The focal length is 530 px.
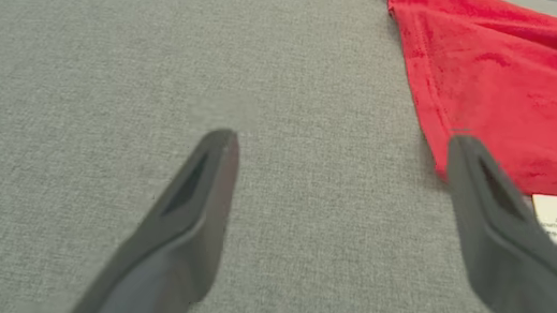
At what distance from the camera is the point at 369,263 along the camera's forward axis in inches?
9.95

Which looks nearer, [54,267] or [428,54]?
[54,267]

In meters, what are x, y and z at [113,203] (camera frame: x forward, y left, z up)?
(0.267, 0.081, -0.022)

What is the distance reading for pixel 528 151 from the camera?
284 millimetres

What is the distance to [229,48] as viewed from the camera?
1.186ft

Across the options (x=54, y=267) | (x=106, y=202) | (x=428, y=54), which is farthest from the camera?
(x=428, y=54)

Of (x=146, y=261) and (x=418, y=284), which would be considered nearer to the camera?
(x=146, y=261)

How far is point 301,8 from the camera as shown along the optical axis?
0.415 meters

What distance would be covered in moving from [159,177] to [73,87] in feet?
0.309

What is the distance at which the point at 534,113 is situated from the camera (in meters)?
0.315

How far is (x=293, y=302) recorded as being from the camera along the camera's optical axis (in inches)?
9.40

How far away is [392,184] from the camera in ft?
0.931

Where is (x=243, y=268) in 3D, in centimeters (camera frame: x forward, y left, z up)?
(24.7, 1.6, -5.1)

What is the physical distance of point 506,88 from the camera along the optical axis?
32.3 cm

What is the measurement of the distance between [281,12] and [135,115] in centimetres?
15.8

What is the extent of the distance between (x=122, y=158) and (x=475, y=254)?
234 mm

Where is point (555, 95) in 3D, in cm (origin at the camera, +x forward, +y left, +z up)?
(32.4, -18.0, 4.0)

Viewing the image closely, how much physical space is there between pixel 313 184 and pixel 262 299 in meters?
0.069

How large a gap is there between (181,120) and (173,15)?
0.393ft

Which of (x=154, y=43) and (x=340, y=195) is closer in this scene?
(x=340, y=195)

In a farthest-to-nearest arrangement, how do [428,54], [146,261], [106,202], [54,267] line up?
[428,54]
[106,202]
[54,267]
[146,261]

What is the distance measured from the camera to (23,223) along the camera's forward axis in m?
0.256

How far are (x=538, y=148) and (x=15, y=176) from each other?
28.0 centimetres
